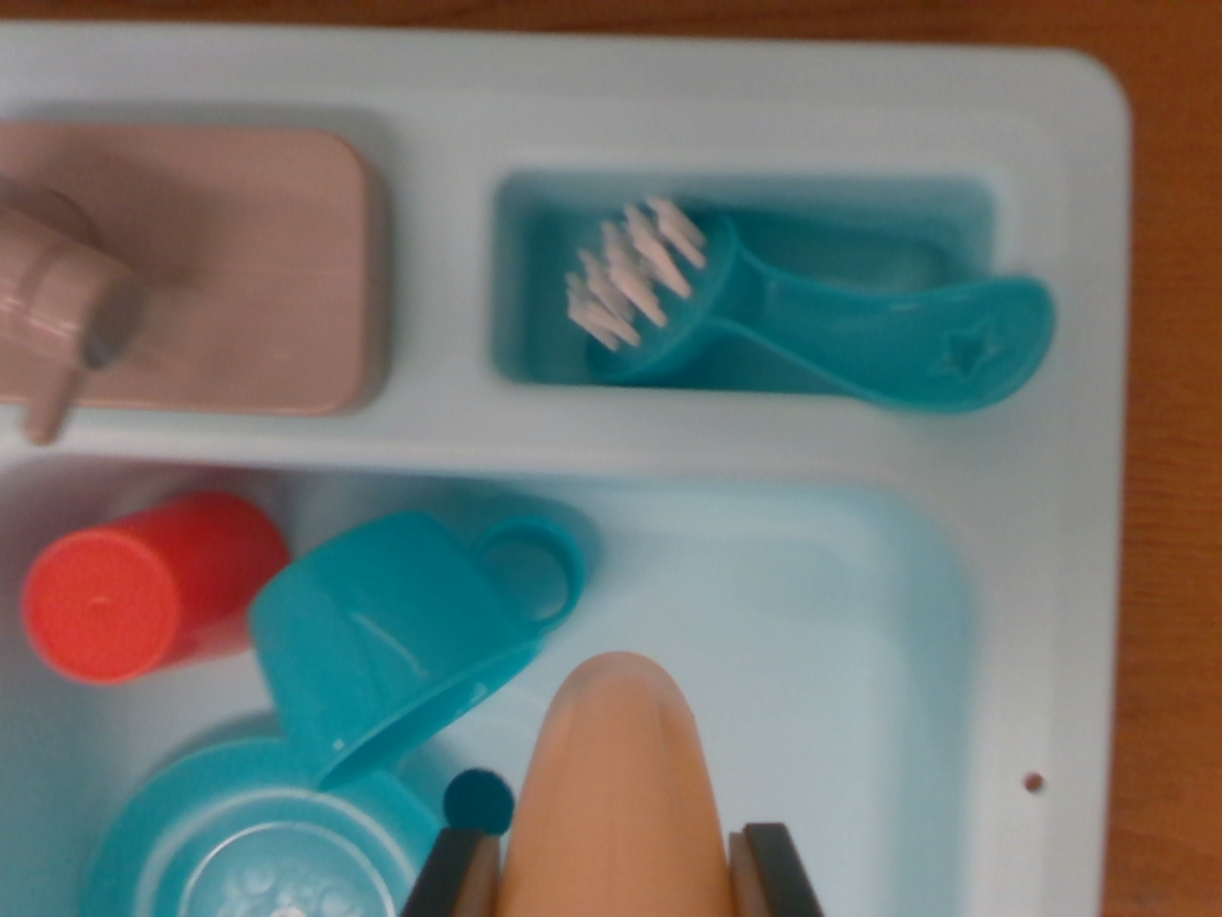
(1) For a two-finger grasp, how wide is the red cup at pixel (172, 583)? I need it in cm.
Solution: 3.1 cm
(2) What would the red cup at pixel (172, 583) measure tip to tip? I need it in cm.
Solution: 6.1 cm
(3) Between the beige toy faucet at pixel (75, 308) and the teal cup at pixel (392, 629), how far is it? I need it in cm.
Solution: 9.3 cm
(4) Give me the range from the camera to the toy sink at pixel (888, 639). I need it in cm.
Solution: 27.2 cm
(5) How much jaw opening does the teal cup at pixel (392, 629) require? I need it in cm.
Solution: 7.3 cm
